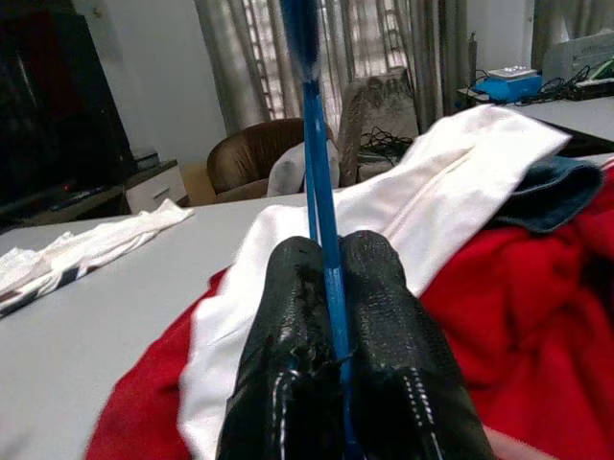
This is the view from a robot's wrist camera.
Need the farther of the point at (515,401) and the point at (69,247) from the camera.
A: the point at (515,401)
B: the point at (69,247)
B: the point at (69,247)
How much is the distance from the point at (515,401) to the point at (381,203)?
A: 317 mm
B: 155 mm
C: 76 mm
B: 155 mm
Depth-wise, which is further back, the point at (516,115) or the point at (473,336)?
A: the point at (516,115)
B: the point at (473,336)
A: the point at (516,115)
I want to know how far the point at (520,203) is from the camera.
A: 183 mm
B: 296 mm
B: 296 mm
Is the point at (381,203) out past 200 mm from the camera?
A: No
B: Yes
B: Yes
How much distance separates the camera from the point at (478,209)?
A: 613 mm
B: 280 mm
B: 280 mm
